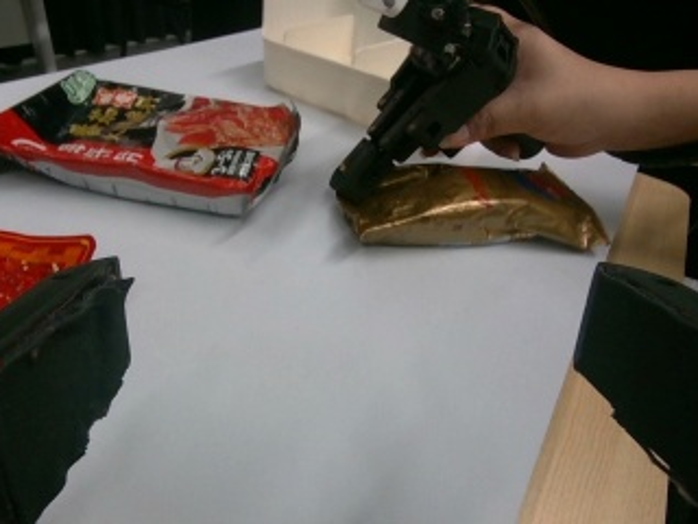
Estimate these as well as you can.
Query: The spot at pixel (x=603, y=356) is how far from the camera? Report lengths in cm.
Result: Looks like 8.8 cm.
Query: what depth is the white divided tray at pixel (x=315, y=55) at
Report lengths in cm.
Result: Roughly 43.0 cm.
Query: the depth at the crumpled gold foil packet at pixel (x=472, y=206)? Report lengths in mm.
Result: That's 306 mm.
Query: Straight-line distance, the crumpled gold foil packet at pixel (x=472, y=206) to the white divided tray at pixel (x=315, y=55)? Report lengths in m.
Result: Around 0.225 m.
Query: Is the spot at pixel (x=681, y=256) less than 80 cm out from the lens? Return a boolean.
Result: true
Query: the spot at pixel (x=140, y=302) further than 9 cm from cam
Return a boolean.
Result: true
